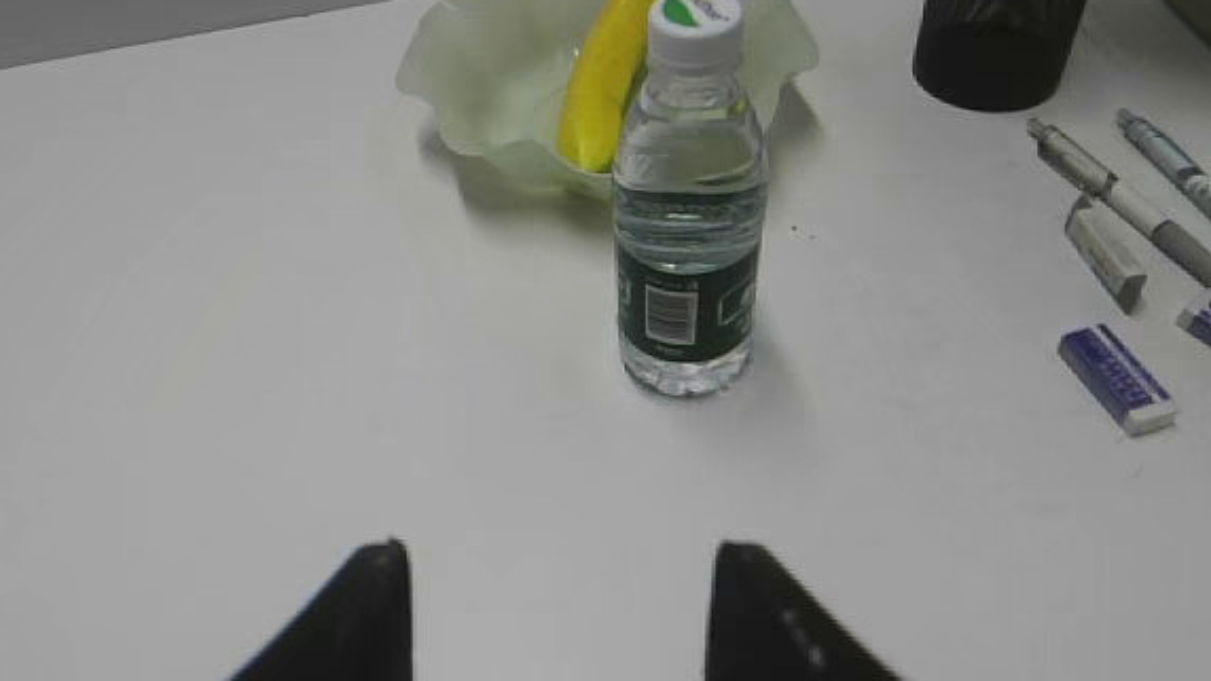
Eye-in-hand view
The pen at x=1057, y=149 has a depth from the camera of 53 centimetres.
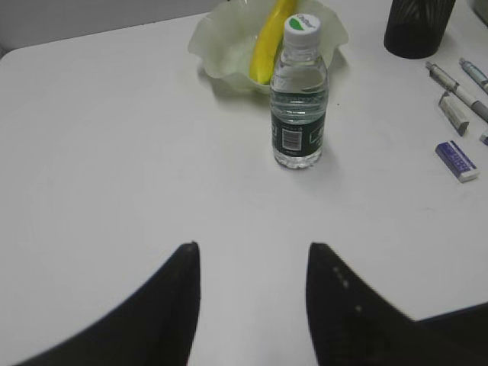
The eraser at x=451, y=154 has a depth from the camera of 42 centimetres.
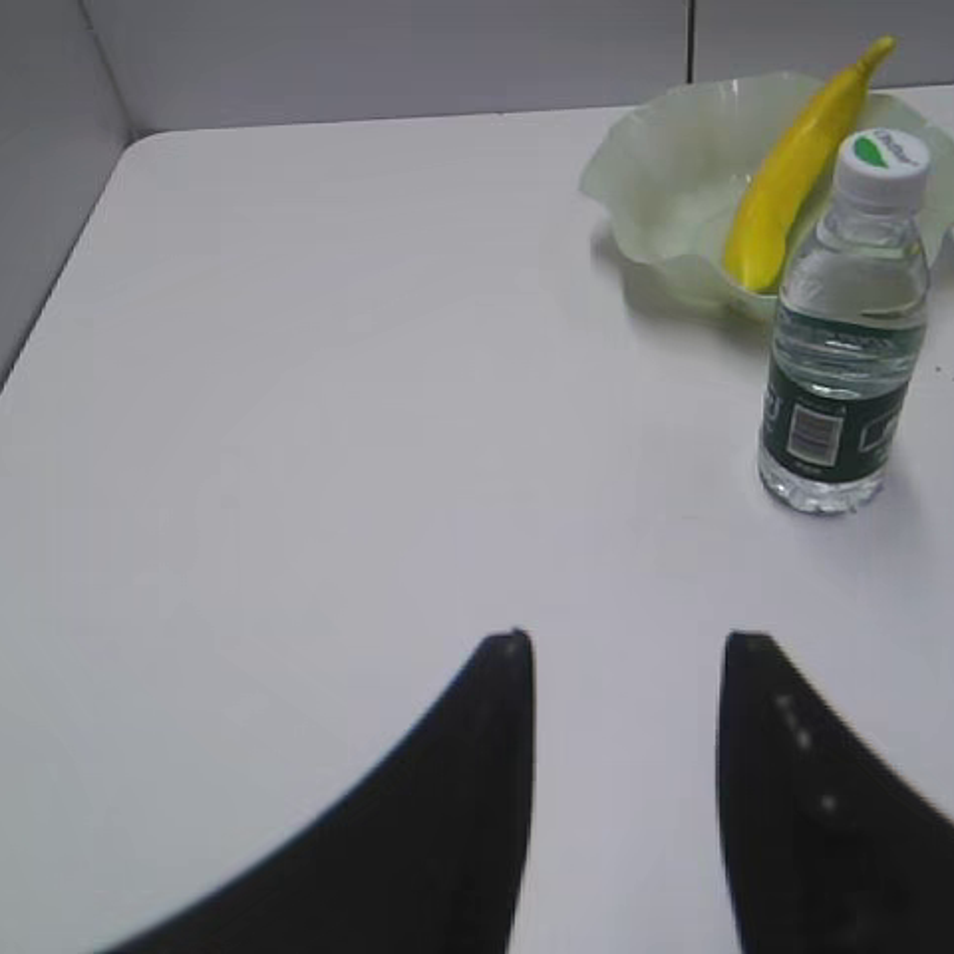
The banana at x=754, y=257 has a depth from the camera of 53 centimetres.
